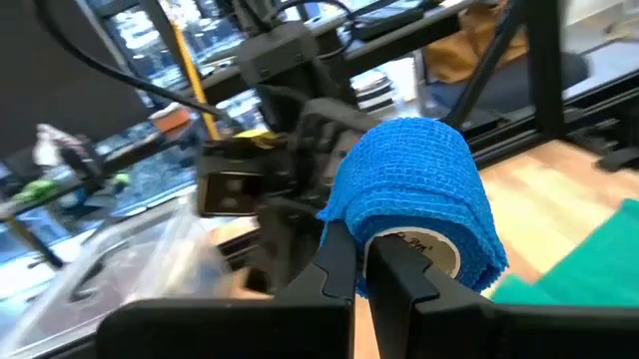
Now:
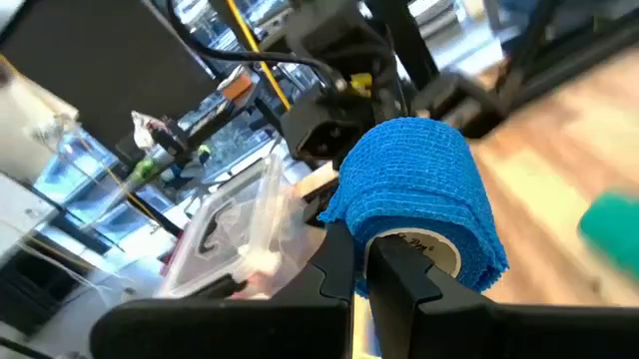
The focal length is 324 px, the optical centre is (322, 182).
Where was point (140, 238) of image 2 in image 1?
[13, 272]
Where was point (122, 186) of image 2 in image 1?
[3, 207]
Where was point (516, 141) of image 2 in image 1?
hidden
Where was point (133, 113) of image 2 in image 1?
[41, 125]
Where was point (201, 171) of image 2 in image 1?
[112, 201]
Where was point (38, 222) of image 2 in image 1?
out of view
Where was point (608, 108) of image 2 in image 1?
[509, 196]
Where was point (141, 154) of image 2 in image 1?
[38, 172]
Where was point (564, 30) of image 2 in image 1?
[477, 124]
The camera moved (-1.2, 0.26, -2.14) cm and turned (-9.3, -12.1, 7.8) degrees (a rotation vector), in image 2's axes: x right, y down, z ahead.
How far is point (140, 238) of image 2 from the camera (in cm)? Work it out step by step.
Same point in image 1: (13, 272)
Lens distortion: small
Corrected for the turn = (13, 272) rotated by (9.3, 12.1, -7.8) degrees = (139, 238)
Shift in x = 139 - 140 = -1 px, too small to triangulate
Estimated depth ~ 391.6 cm
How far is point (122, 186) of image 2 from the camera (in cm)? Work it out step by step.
Same point in image 1: (3, 207)
Lens distortion: small
Corrected for the turn = (3, 207) rotated by (9.3, 12.1, -7.8) degrees = (119, 187)
Shift in x = 119 - 122 = -3 px, too small to triangulate
Estimated depth ~ 241.2 cm
